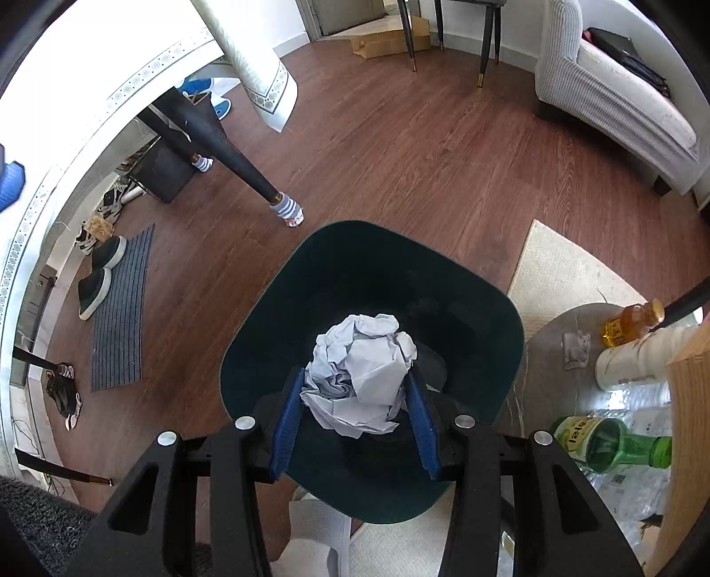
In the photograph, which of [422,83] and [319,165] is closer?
[319,165]

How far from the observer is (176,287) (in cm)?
64.2

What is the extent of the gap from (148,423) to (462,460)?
794mm

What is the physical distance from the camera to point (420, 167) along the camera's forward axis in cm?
62.2

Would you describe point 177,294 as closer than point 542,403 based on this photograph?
No

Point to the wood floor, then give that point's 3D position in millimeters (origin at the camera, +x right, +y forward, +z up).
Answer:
(400, 156), at (121, 648, 381)

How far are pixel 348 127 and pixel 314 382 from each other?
849mm

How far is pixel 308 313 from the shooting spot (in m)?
0.32

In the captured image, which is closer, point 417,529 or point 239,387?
point 239,387

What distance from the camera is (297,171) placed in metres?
0.70

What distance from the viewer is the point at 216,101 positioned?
103.2 cm

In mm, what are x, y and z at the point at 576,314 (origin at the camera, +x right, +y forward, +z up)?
(334, 309, -23)

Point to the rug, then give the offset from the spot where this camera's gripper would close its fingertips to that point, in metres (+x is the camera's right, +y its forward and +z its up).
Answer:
(573, 275), offset (0.475, 0.321, 0.087)

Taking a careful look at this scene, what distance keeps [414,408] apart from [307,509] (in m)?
0.43

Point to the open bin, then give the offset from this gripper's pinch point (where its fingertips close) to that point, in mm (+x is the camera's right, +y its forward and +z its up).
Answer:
[466,284], offset (99, 100, 49)

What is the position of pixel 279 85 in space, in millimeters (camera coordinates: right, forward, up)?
(-97, 265, 279)

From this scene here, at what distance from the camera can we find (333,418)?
101mm

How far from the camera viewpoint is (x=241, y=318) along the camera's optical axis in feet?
1.85

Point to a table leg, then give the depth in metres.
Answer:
(213,133), 0.350 metres

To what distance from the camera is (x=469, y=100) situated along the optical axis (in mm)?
711

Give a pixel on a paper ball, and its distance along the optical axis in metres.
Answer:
[362, 377], 0.104 metres

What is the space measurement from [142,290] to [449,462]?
932mm
